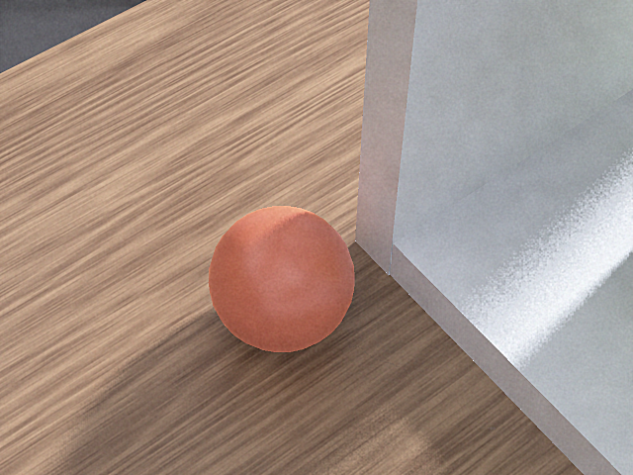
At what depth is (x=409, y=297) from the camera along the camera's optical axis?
33.1cm

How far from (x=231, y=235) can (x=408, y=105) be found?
0.197 feet

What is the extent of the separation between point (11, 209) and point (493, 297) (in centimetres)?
14.9

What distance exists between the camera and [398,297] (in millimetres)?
331

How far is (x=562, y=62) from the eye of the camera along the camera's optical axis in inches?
12.36

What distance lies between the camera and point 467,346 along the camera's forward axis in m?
0.317

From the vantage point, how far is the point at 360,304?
0.329 meters

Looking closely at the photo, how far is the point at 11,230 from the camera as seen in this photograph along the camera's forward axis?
34.4 cm

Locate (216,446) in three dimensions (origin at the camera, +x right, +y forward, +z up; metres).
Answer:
(-0.027, 0.303, -0.056)

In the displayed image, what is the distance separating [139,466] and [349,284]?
0.240 feet

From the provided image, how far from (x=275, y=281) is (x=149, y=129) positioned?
0.100m

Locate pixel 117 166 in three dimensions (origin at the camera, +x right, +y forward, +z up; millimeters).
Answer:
(-63, 359, 22)

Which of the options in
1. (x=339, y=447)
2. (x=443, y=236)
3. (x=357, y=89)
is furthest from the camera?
(x=357, y=89)

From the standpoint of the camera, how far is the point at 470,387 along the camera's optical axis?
0.314 m

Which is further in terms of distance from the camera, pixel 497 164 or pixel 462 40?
pixel 497 164

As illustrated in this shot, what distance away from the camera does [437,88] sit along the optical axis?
0.917 feet

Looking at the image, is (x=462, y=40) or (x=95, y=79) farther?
(x=95, y=79)

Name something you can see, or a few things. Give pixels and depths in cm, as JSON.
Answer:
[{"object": "ball", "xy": [281, 279], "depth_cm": 29.0}]
